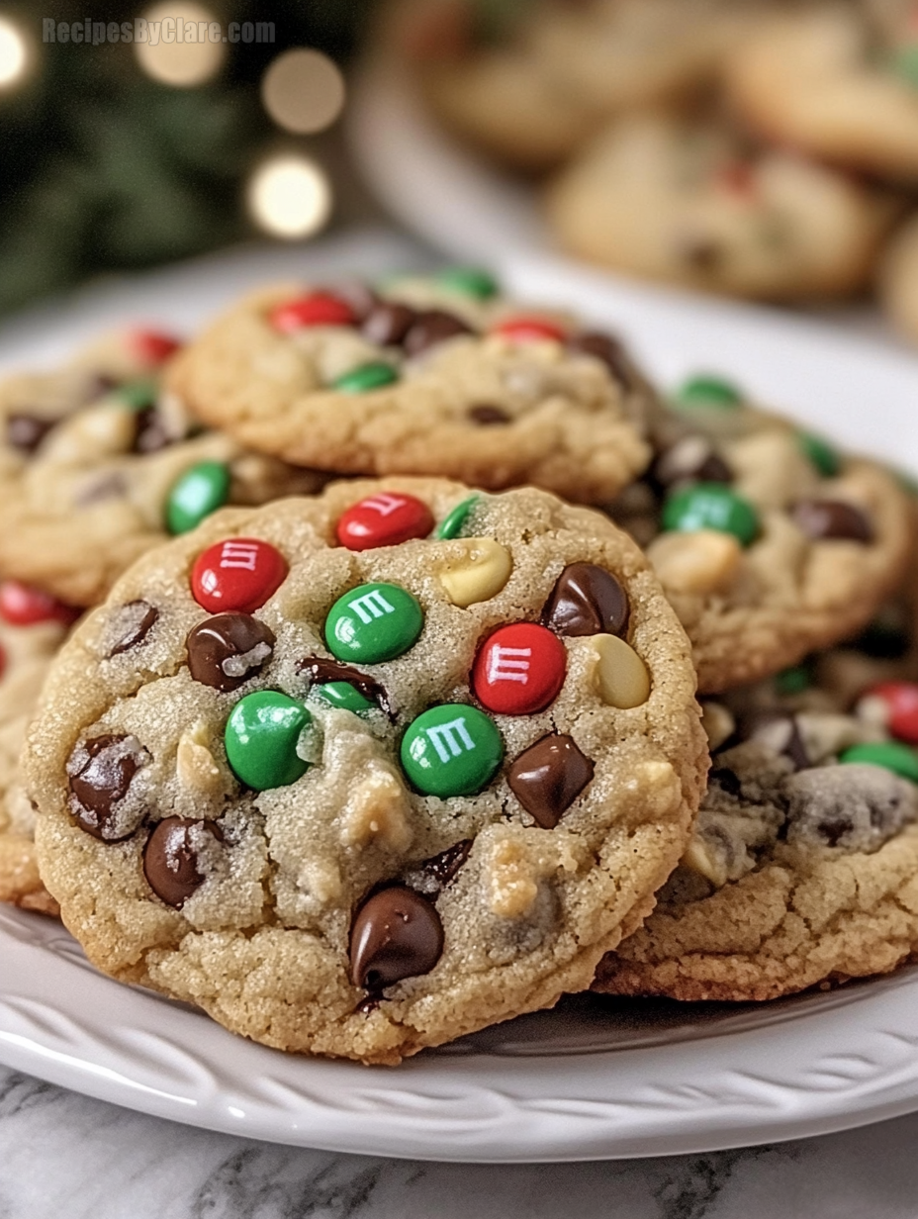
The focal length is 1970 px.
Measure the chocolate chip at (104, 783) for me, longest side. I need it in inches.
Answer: 0.5 inches
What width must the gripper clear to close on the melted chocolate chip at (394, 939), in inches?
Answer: 0.4 inches
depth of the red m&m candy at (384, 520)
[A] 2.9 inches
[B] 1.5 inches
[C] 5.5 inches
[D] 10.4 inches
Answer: D
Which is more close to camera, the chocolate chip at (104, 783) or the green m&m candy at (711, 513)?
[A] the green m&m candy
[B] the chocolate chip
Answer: B
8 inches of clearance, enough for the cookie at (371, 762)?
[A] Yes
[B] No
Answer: A
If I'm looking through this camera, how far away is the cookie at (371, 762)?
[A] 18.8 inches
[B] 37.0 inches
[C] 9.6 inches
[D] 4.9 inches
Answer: C
